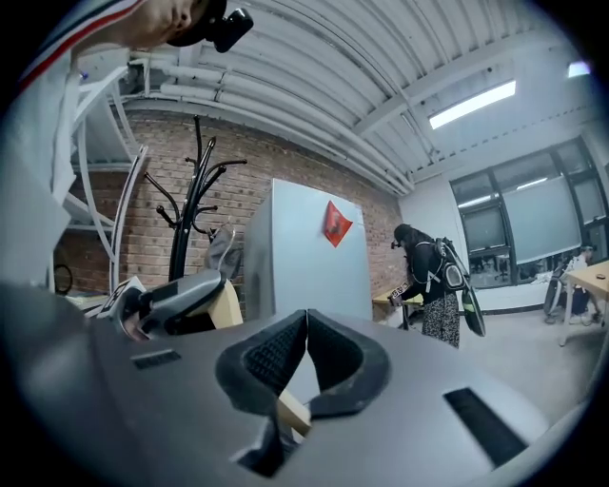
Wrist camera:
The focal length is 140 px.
closer to viewer the surface at (389,320) vs the surface at (275,265): surface at (275,265)
coat rack pixel: (190,190)
